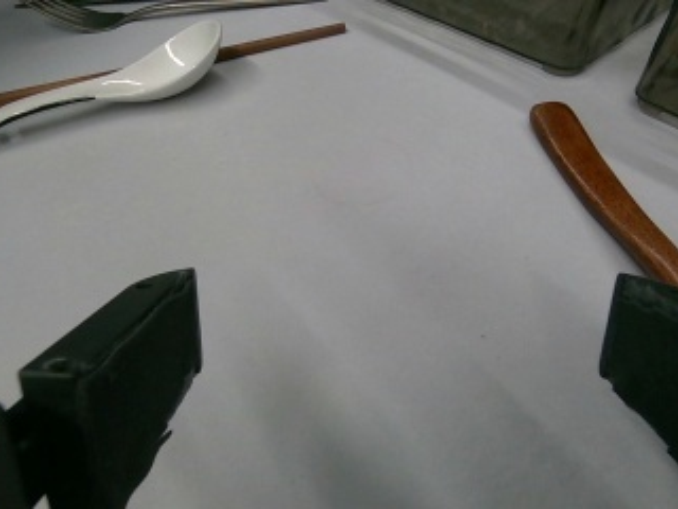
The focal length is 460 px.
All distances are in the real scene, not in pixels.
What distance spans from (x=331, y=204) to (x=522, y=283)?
72 mm

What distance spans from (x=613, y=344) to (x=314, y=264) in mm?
95

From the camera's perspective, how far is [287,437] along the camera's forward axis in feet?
0.398

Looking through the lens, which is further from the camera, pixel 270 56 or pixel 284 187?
pixel 270 56

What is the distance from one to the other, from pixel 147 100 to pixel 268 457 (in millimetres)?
187

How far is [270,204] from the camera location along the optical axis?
17.5 cm

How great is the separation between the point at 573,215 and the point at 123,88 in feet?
0.676

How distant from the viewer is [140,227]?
6.96 inches

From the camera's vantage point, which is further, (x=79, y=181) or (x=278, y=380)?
(x=79, y=181)

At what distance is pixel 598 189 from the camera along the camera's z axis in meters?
0.151

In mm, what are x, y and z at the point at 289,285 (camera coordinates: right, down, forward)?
(-16, 10, 151)

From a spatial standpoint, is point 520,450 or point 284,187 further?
point 284,187

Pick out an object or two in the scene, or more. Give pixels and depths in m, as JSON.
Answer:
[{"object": "white spoon", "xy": [119, 79], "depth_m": 0.226}, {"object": "wooden handle", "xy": [611, 196], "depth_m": 0.149}]

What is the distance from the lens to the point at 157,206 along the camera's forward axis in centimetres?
18.3

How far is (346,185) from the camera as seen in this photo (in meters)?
0.176

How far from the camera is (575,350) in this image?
124 millimetres

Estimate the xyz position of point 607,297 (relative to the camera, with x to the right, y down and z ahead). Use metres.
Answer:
(0.079, 0.013, 0.132)

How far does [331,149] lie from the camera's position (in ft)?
0.621
